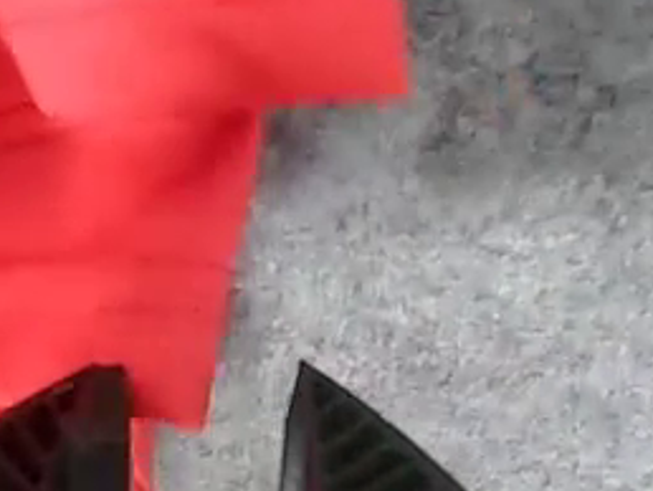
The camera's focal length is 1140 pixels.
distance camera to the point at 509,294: 0.162 meters
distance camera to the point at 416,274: 0.159 meters
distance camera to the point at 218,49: 0.140 meters
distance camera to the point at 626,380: 0.169 meters
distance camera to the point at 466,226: 0.157 meters
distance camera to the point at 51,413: 0.123 meters
